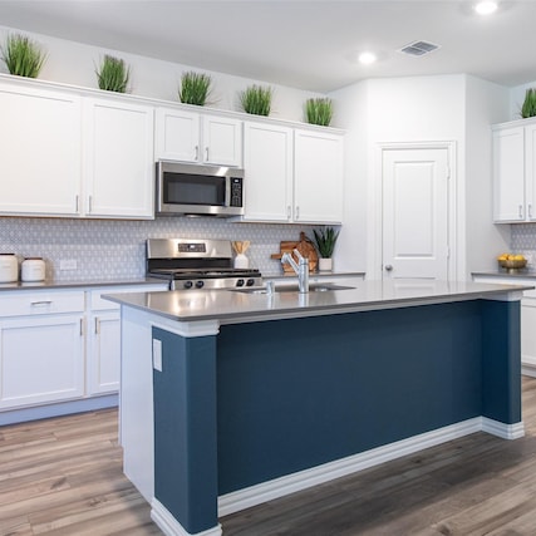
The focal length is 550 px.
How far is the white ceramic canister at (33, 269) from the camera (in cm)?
375.6
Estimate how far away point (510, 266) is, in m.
5.105
